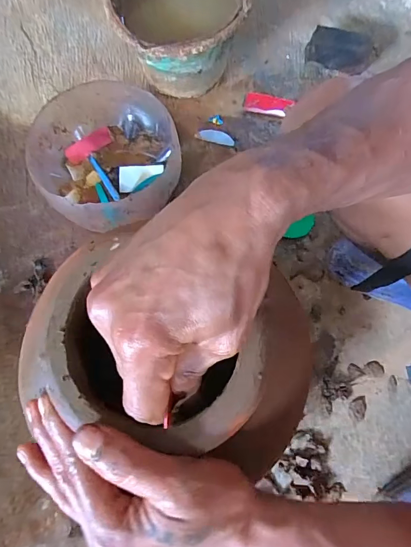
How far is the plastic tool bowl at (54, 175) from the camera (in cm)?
67.6
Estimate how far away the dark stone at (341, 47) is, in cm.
79.7
